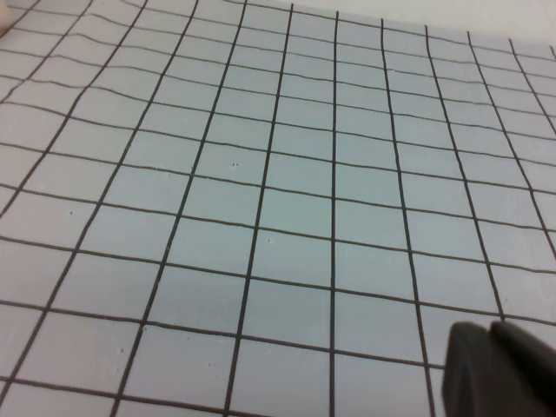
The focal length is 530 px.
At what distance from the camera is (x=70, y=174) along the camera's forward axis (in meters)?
0.358

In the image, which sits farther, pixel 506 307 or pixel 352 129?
pixel 352 129

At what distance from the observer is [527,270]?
35.7cm

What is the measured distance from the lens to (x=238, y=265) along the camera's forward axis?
0.322 meters

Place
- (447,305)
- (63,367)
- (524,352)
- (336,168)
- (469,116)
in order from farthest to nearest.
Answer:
(469,116) → (336,168) → (447,305) → (63,367) → (524,352)

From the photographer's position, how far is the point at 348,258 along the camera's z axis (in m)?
0.339

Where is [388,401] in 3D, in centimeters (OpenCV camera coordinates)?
(5.8, 9.4, 27.3)

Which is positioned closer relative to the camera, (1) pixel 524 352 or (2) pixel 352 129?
(1) pixel 524 352

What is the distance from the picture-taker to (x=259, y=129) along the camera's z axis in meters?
0.427

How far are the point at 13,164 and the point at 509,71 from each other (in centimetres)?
49.1

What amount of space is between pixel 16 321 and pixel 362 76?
1.241 ft

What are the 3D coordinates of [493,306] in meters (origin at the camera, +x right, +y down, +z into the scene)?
(0.135, 0.054, 0.331)

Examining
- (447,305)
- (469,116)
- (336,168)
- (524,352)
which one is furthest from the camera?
(469,116)

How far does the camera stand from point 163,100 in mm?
435

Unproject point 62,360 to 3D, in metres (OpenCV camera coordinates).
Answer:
(-0.106, 0.070, 0.263)

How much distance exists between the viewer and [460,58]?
575 mm

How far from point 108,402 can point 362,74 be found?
387 millimetres

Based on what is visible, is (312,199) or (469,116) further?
(469,116)

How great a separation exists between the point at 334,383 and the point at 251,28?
399 mm

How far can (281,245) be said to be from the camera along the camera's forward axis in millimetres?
339

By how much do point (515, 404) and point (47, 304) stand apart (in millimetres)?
258

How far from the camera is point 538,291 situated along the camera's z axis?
346mm

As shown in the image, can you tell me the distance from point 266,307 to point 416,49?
0.392 meters
